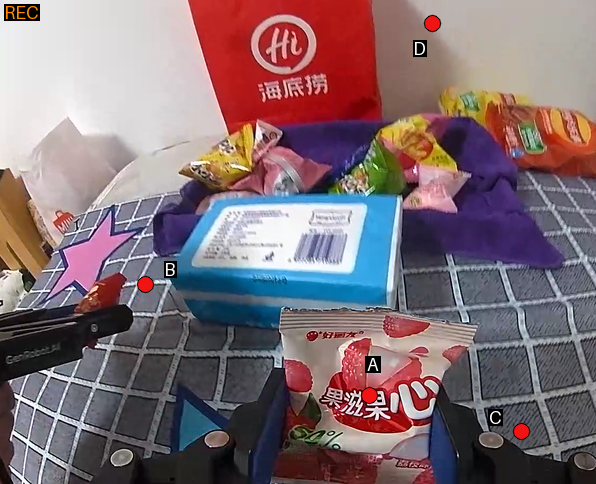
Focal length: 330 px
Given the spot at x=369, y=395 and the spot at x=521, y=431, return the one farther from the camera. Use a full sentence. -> Depth comparison of the spot at x=369, y=395 and the spot at x=521, y=431: the farther is the spot at x=521, y=431.
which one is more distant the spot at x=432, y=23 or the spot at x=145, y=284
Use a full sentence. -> Depth comparison of the spot at x=432, y=23 and the spot at x=145, y=284: the farther is the spot at x=432, y=23.
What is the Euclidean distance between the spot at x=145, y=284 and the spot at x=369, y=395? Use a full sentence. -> The spot at x=369, y=395 lies at a distance from the spot at x=145, y=284 of about 11.2 inches.
